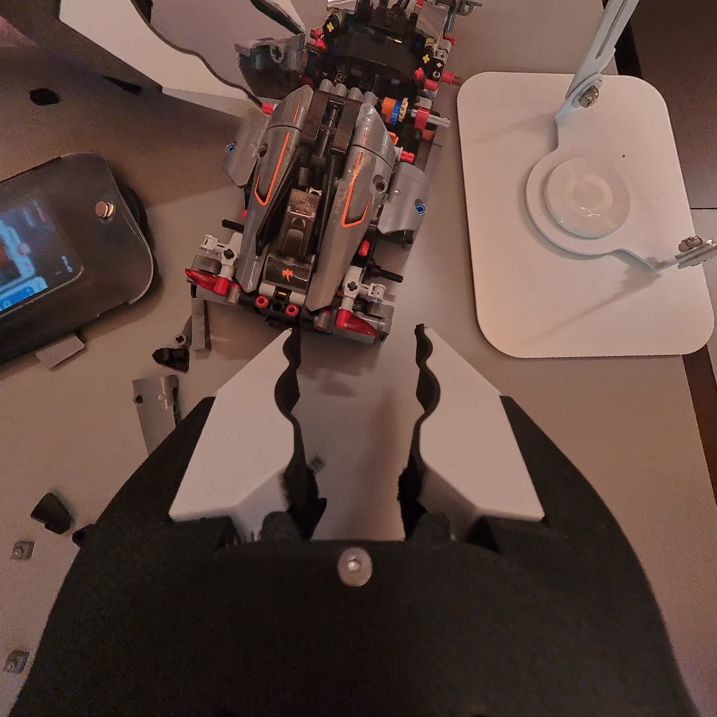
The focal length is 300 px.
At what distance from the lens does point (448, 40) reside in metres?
0.21

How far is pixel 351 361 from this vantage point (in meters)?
0.20

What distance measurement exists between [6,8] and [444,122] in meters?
0.22

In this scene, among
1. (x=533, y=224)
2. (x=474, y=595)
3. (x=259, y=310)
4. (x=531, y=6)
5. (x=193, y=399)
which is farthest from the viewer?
(x=531, y=6)

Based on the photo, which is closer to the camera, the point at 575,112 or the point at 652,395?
the point at 652,395

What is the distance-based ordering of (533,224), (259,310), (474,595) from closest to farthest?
(474,595)
(259,310)
(533,224)

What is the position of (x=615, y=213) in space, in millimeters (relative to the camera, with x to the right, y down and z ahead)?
(181, -102, 211)

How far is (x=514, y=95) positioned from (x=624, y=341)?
0.670ft

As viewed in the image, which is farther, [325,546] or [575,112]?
[575,112]

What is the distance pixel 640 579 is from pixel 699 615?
235 mm

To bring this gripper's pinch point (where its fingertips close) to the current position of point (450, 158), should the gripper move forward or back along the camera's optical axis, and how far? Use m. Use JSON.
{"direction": "forward", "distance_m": 0.073}

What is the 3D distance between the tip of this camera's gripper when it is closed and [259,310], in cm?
5.5

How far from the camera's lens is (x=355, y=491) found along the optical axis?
0.18m

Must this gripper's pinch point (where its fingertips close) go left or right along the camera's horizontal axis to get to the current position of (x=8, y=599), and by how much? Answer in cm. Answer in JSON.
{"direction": "left", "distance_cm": 19.2}

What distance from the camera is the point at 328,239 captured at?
14.7 cm

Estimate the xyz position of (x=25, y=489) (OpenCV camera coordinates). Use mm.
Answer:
(-192, 76, 174)

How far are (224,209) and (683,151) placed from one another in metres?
0.35

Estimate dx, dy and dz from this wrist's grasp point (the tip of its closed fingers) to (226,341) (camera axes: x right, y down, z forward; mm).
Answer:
(-86, 4, 42)

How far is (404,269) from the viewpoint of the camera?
0.686ft

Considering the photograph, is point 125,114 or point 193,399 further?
point 125,114

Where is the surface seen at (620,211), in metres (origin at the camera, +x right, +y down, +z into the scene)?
(0.184, -0.103, 0.211)

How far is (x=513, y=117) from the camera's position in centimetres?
23.0

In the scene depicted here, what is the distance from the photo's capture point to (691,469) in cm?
19.6

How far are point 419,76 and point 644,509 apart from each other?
11.98 inches

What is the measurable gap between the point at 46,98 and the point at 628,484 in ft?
1.56

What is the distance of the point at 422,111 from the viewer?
0.19 metres

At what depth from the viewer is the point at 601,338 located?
8.06 inches
